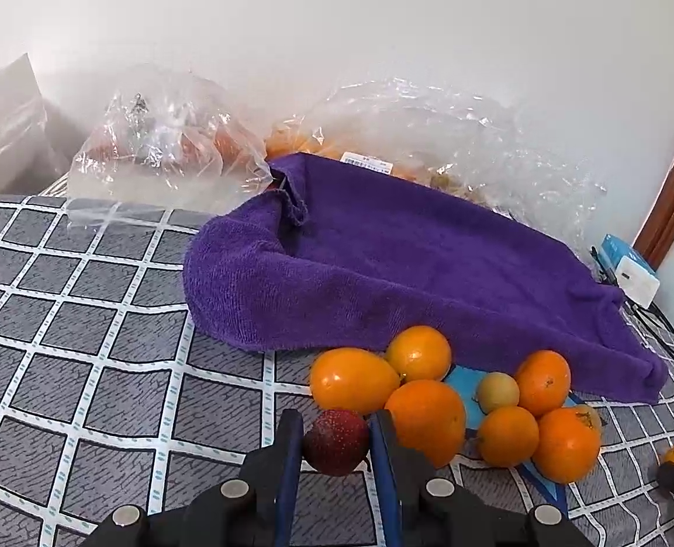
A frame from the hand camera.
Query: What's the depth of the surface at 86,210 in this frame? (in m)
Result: 0.215 m
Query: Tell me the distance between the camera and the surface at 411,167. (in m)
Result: 0.417 m
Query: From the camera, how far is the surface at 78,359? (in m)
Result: 0.134 m
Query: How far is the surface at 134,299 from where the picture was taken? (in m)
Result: 0.177 m
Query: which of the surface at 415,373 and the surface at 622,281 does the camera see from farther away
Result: the surface at 622,281
